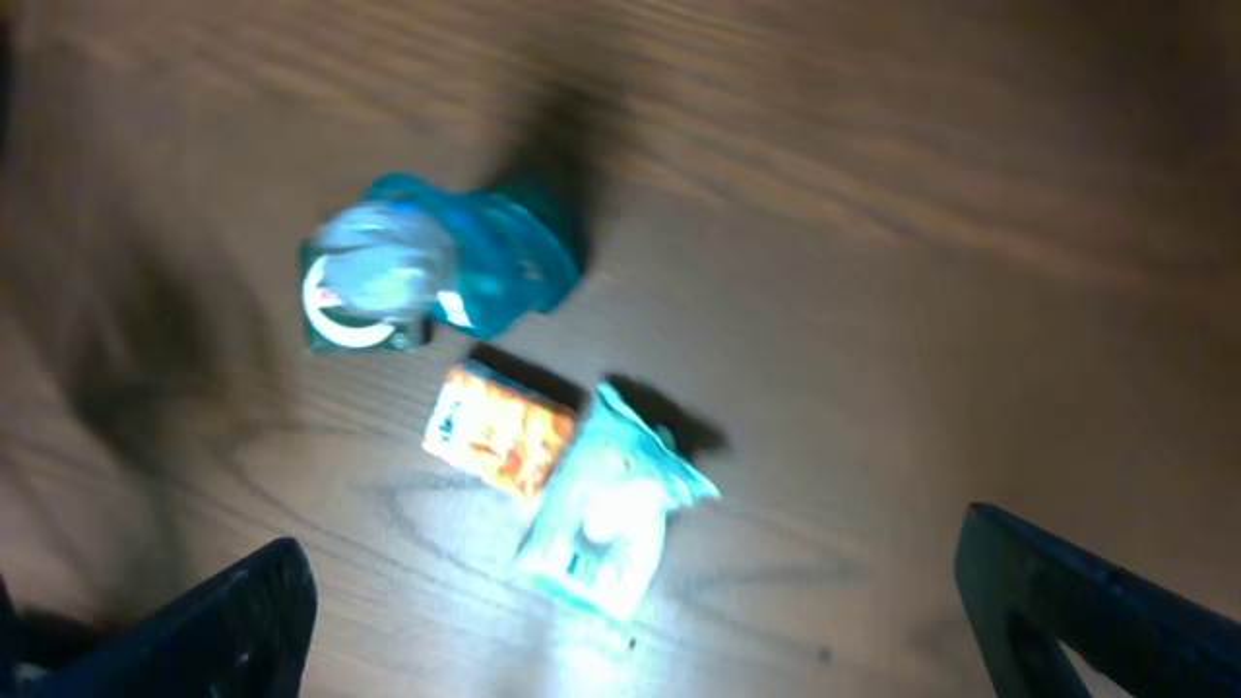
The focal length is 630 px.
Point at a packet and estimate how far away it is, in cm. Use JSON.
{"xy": [623, 483], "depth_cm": 34.5}
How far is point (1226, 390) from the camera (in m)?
0.325
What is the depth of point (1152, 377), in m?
0.328
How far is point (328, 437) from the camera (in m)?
0.386
